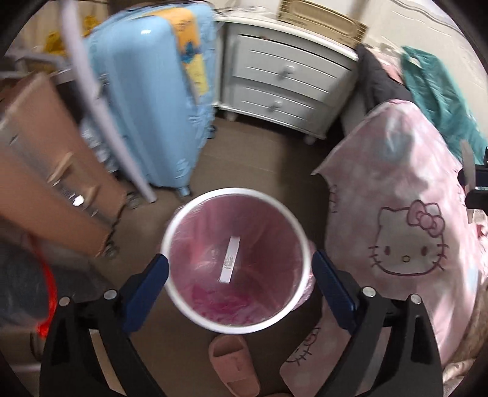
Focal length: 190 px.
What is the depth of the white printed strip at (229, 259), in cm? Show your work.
Physical size ~ 12.3 cm
Edge pixels: (223, 283), (236, 236)
Size in the image = sqrt((236 - 223)**2 + (283 - 236)**2) = 49 px
Depth = focal length * physical size / size in the image = 190 * 12.3 / 49 = 47.7 cm
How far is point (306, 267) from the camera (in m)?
0.310
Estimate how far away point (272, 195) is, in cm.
68.3
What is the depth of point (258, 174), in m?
0.709
